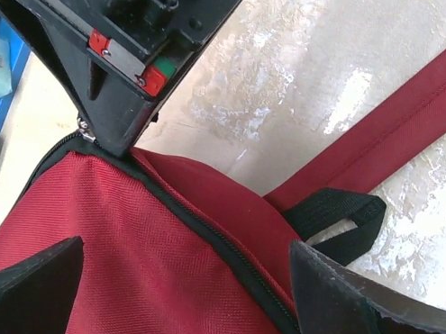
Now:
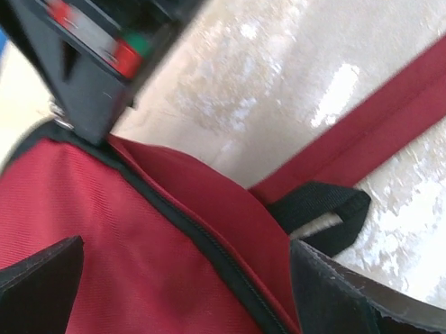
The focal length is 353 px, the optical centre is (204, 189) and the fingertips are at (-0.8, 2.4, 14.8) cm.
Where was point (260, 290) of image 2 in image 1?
[278, 294]
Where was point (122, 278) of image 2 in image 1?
[143, 282]
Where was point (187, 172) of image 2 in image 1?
[204, 180]
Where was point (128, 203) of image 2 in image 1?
[150, 211]
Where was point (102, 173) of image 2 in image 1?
[125, 183]
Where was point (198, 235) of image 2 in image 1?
[217, 240]
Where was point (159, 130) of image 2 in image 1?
[175, 140]
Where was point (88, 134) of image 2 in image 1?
[111, 146]
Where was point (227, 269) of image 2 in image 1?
[247, 274]
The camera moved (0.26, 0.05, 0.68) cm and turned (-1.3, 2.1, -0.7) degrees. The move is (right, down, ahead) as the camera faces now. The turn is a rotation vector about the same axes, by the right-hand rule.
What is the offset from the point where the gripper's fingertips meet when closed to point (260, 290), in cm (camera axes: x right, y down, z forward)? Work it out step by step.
Match in image 1: (278, 294)
Lens distortion: small
Without the rotation = (278, 294) rotated by (1.3, -2.1, 0.7) degrees = (263, 285)
Parallax in y = 285 - 290 = -5 px, too small to triangulate
Estimated depth ≈ 15.6 cm
Right of the camera = (x - centre x) × depth / focal length = (260 - 204) × 15.6 / 353 = 2.5 cm
Down from the camera = (y - centre y) × depth / focal length = (290 - 189) × 15.6 / 353 = 4.5 cm
From the fingertips = (right, down, depth) - fingertips = (2.5, 4.5, 15.6) - (-0.8, 2.4, 14.8) = (3.3, 2.1, 0.8) cm
Between the fingers? no
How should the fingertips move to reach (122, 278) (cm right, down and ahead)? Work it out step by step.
Match in image 1: (143, 282)
Lens distortion: small
Without the rotation = (143, 282) rotated by (1.3, -2.1, 0.7) degrees = (129, 273)
Parallax in x = 129 - 122 = 7 px, too small to triangulate
Estimated depth ≈ 15.1 cm
Right of the camera = (x - centre x) × depth / focal length = (122 - 204) × 15.1 / 353 = -3.5 cm
Down from the camera = (y - centre y) × depth / focal length = (278 - 189) × 15.1 / 353 = 3.8 cm
From the fingertips = (right, down, depth) - fingertips = (-3.5, 3.8, 15.1) - (-0.8, 2.4, 14.8) = (-2.7, 1.4, 0.3) cm
Between the fingers? maybe
